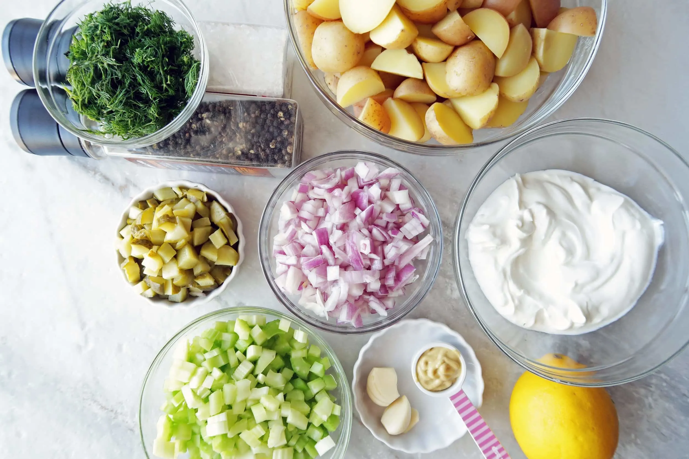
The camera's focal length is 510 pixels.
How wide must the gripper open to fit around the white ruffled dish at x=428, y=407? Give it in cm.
Best guess: 8.4 centimetres.
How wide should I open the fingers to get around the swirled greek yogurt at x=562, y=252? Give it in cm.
Roughly 10.6 centimetres.
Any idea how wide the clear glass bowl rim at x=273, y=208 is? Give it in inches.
My estimate is 4.5 inches.
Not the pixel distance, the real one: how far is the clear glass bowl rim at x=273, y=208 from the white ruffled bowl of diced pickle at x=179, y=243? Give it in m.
0.061 metres or so.
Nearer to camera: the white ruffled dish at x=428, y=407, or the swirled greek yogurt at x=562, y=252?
The swirled greek yogurt is closest.
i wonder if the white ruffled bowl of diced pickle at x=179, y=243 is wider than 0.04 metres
Yes
